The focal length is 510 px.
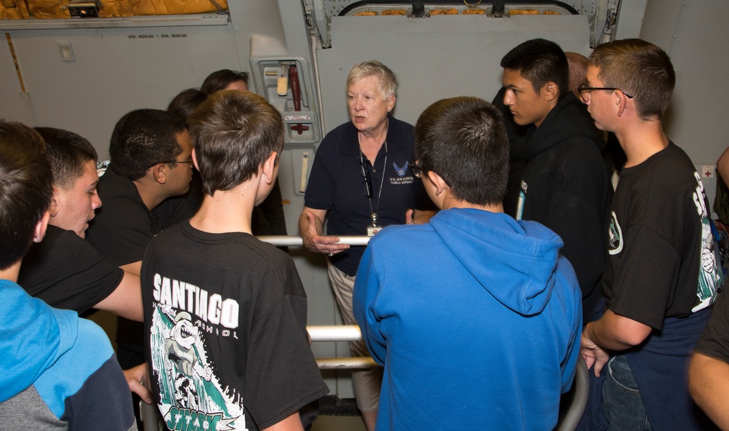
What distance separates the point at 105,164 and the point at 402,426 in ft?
5.84

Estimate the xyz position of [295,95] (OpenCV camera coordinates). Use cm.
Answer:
(-41, -71, 303)

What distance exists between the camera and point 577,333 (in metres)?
1.39

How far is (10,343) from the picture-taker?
933mm

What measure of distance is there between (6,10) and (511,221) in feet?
11.0

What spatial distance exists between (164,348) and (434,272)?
0.73 meters

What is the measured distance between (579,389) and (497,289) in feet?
1.96

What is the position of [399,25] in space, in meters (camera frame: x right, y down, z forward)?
(0.20, -1.08, 2.90)

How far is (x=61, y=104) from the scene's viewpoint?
10.5ft

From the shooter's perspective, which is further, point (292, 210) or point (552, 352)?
point (292, 210)

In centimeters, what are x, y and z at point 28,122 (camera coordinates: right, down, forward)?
(-216, -60, 327)

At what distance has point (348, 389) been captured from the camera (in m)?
3.68

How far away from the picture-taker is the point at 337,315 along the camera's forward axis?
12.0 feet

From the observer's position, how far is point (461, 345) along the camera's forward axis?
121 cm

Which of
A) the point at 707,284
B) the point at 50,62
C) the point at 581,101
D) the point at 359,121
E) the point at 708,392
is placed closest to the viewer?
the point at 708,392

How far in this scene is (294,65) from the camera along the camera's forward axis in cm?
300

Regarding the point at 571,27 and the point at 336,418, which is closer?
the point at 571,27

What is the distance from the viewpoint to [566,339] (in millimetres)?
1268

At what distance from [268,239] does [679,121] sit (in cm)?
249

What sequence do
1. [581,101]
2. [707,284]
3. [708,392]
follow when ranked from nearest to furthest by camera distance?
[708,392] < [707,284] < [581,101]

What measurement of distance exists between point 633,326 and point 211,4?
271 centimetres

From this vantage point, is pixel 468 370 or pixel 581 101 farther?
pixel 581 101

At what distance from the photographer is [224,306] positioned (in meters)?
1.22
